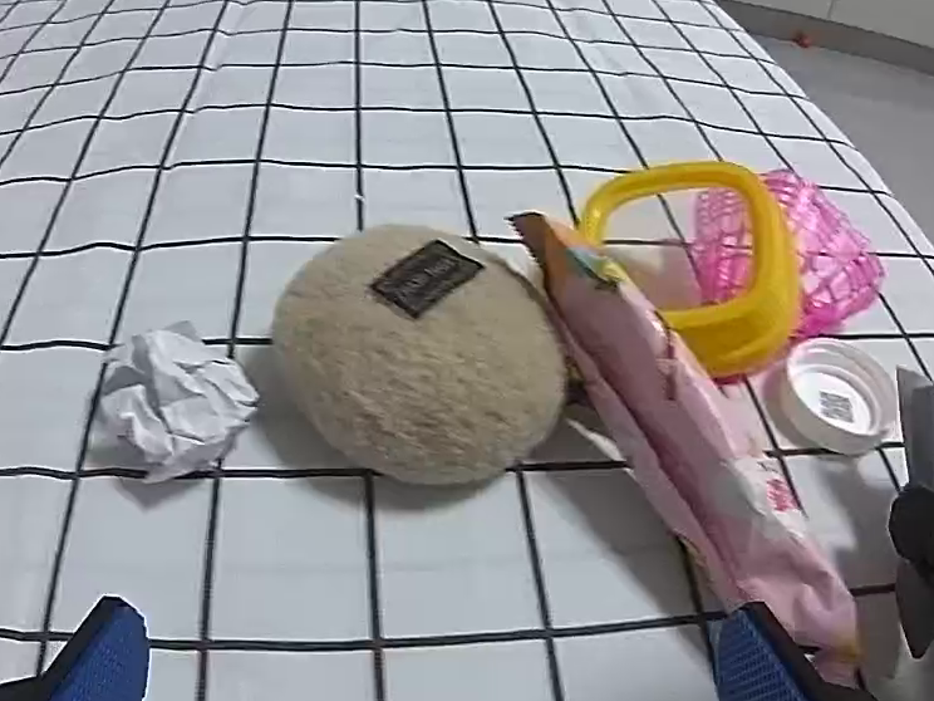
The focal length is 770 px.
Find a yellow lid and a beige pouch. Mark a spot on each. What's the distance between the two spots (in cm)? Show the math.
Yellow lid: pixel (723, 261), depth ≈ 23.9 cm
Beige pouch: pixel (416, 374), depth ≈ 17.2 cm
Offset across the image ≈ 10.7 cm
Depth offset = 23.9 − 17.2 = 6.7 cm
Straight-line distance = √(offset across the image² + depth offset²) = √(10.7² + 6.7²) = 12.6 cm
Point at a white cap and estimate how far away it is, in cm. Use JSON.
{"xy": [842, 396], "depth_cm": 22.4}
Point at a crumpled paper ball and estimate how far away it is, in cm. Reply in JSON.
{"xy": [180, 402], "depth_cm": 17.9}
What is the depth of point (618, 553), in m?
0.185
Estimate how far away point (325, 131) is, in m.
0.302
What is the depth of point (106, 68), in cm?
33.9
